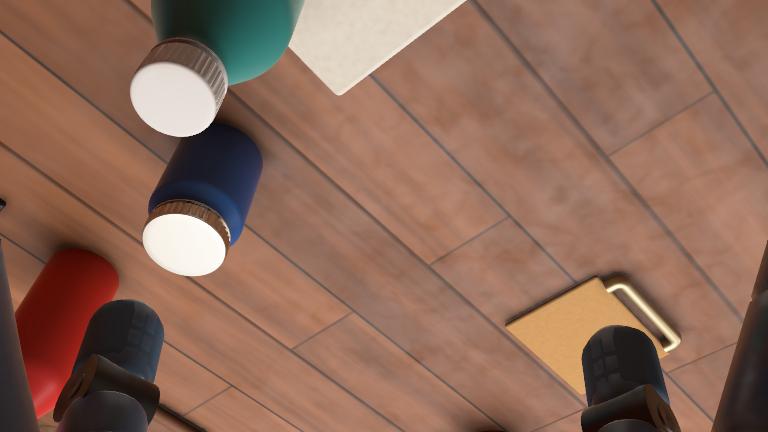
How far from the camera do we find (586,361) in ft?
0.572

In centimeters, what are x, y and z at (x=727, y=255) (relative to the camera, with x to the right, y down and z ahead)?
(29.2, 3.4, 60.3)

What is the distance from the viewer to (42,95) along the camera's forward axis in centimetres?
54.4

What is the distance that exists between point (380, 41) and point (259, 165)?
0.188 metres

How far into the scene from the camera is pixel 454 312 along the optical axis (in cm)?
66.5

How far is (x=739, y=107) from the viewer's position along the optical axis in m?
0.516

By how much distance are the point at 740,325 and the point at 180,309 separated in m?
0.525

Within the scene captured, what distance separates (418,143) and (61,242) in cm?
33.8

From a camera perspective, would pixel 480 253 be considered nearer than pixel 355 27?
No

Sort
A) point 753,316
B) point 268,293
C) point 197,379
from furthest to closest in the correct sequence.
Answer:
1. point 197,379
2. point 268,293
3. point 753,316

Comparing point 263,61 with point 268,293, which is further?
point 268,293

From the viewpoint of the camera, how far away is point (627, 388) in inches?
6.28

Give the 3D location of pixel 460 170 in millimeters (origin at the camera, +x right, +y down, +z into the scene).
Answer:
(61, -36, 565)

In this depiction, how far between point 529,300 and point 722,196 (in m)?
0.185

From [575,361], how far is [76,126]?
1.621 ft

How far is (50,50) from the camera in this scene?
1.705 ft

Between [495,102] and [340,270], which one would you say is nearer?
[495,102]

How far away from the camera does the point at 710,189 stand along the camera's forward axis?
562 millimetres

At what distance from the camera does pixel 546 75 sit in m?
0.509

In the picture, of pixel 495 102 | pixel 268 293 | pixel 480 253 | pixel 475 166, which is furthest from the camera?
pixel 268 293

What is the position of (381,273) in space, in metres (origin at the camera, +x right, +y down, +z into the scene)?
(-0.002, 0.052, 0.639)

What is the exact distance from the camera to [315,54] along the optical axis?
0.411 meters

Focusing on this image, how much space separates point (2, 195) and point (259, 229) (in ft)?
0.725
